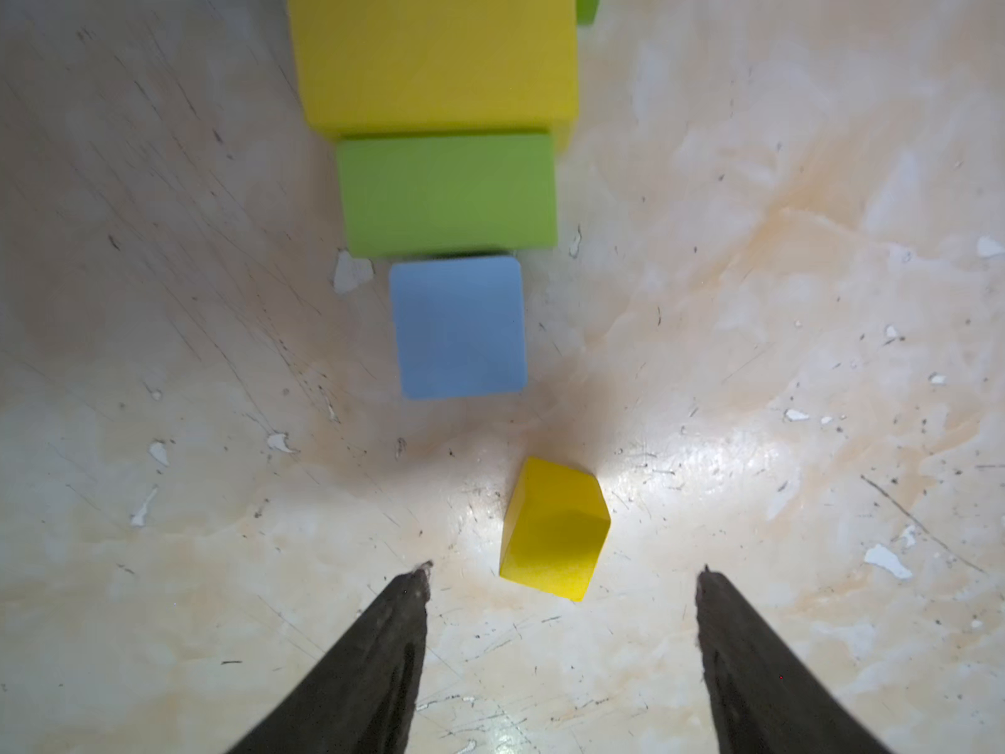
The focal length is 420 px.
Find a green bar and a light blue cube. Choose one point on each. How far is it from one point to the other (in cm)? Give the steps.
Green bar: pixel (448, 196), depth ≈ 9.8 cm
Light blue cube: pixel (461, 328), depth ≈ 10.0 cm
Difference across the image ≈ 2.9 cm
Depth difference = 10.0 − 9.8 = 0.2 cm
Straight-line distance = √(difference across the image² + depth difference²) = √(2.9² + 0.2²) = 2.9 cm
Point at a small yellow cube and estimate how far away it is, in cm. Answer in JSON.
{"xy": [555, 529], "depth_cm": 11.4}
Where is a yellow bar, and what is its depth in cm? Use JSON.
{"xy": [433, 61], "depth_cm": 8.8}
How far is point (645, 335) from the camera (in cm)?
13.2
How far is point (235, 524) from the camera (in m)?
0.134
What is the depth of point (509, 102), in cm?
9.1
